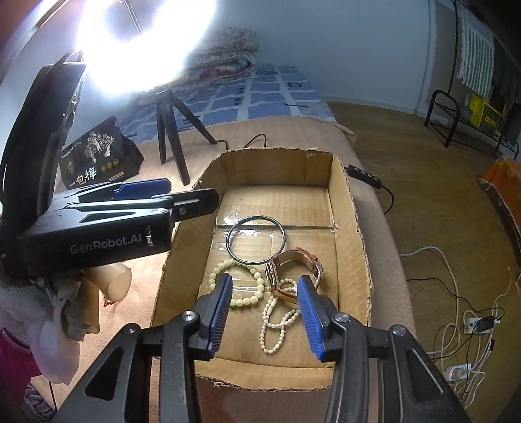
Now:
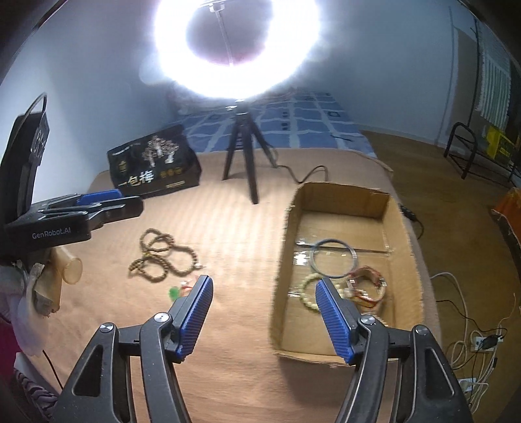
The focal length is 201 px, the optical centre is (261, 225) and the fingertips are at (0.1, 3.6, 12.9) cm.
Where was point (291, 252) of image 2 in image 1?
[205, 235]
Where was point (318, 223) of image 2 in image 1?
[244, 198]
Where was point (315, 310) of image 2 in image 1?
[233, 307]
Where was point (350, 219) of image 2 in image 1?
[286, 190]
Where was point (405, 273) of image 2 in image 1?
[351, 255]
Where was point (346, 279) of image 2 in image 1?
[267, 265]
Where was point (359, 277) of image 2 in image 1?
[290, 262]
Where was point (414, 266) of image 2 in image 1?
[360, 244]
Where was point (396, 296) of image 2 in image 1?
[341, 288]
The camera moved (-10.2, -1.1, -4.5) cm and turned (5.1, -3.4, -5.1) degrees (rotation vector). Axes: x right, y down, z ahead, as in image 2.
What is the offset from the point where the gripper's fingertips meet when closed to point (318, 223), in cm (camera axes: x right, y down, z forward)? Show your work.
In image 1: (244, 198)
Lens distortion: small
With the camera's turn undone = (244, 198) rotated by (-5.1, 3.4, 5.1) degrees = (258, 215)
Shift in x = 258 - 318 = -60 px
Pixels from centre = 258 - 261 = -3 px
Depth = (focal length * move right - pixels from centre * move ahead) / shift = (201 * (-10.2) - (-3) * (-4.5)) / (-60) = (-2050.2 - 13.5) / (-60) = -2063.7 / (-60) = 34.4 cm
Right of the camera ≈ 9.9 cm
Down from the camera ≈ -0.4 cm
Offset = (right, down, depth) - fingertips = (9.9, -0.4, 34.4) - (0.1, 3.6, 12.9) = (9.8, -4.0, 21.5) cm
Between the fingers? no
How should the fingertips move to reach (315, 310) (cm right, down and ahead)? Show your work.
In image 1: (233, 307)
Lens distortion: too large to triangulate
Depth ≈ 24.0 cm
Right of the camera ≈ 7.0 cm
Down from the camera ≈ 11.1 cm
Offset = (right, down, depth) - fingertips = (7.0, 11.1, 24.0) - (0.1, 3.6, 12.9) = (6.9, 7.5, 11.1) cm
Between the fingers? no
